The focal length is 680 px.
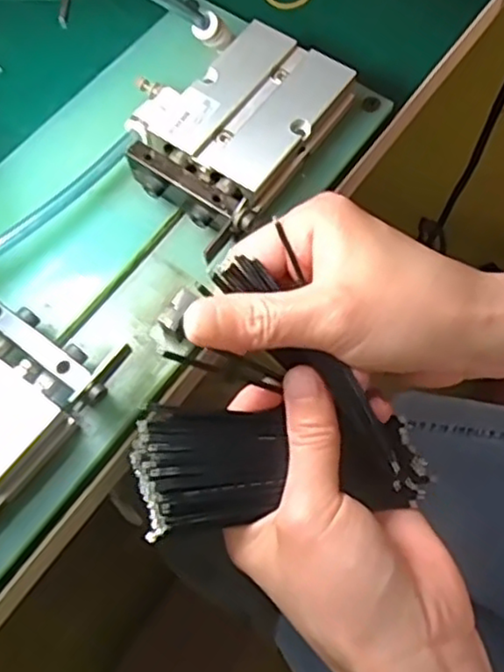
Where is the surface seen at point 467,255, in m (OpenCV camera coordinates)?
(0.346, -0.129, 1.061)

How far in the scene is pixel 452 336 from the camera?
233 millimetres

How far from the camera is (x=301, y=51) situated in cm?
28.4

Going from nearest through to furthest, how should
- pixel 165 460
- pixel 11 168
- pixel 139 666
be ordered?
pixel 165 460
pixel 11 168
pixel 139 666

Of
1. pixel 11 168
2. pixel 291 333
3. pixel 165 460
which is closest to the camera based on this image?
pixel 291 333

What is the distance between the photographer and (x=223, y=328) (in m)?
0.224

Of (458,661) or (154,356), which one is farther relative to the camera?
(154,356)

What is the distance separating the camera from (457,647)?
9.16 inches

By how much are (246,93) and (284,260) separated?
0.270 feet

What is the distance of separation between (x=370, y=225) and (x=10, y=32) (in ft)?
0.718

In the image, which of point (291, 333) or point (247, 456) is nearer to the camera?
point (291, 333)

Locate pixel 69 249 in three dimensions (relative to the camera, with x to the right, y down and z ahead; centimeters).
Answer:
(-7.3, -3.6, 28.2)

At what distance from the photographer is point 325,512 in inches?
9.08

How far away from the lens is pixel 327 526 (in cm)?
22.8

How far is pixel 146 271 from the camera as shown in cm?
27.5

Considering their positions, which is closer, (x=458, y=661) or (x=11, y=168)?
(x=458, y=661)

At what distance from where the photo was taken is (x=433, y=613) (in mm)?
233

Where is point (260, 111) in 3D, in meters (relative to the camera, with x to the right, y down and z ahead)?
(0.004, -0.094, 0.279)

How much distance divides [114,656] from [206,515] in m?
0.749

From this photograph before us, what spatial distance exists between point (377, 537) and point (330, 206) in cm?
11.6

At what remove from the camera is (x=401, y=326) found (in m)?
0.227

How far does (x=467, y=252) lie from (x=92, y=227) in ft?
2.891

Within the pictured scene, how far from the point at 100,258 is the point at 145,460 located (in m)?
0.083
